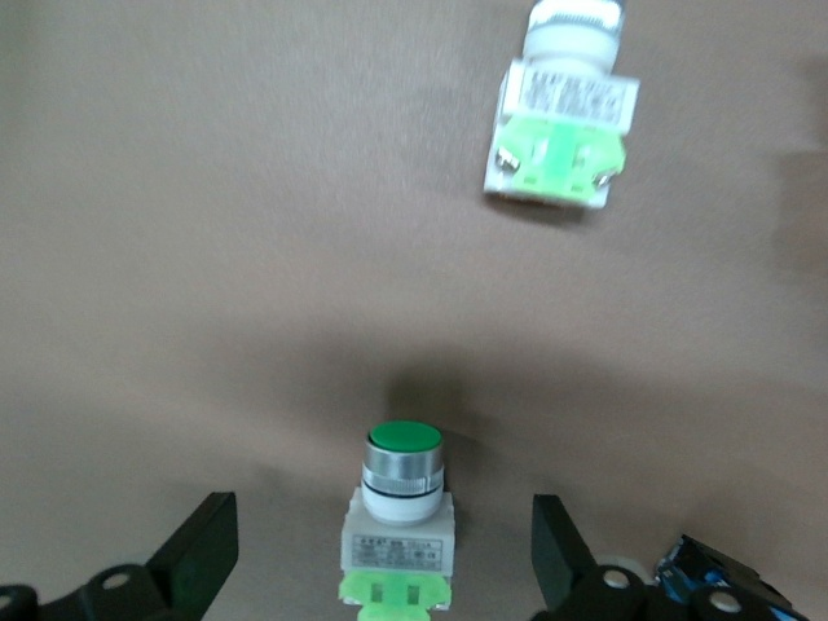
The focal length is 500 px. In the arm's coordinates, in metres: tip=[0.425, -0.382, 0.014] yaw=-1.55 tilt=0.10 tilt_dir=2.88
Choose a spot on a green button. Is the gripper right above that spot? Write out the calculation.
Green button: pixel (401, 436)
Spot straight below the gripper: (386, 505)
Offset right in the image ≈ 0.005 m
Offset up in the image ≈ 0.021 m
Image right, in the arm's axes = (cos(yaw), sin(yaw)) = (cos(-1.55), sin(-1.55)) = (0.021, -1.000)
Image up, in the arm's axes = (-sin(yaw), cos(yaw)) = (1.000, 0.021)
Move = offset right × image right + offset up × image up = 0.005 × (0.021, -1.000) + 0.021 × (1.000, 0.021) = (0.021, -0.005) m
Target = tip + move = (0.425, -0.382) + (0.021, -0.005) = (0.446, -0.387) m
Length of the move = √(0.021² + (-0.005)²) = 0.022 m
Lined up (within 0.02 m)? 0.022 ≥ 0.02, so no
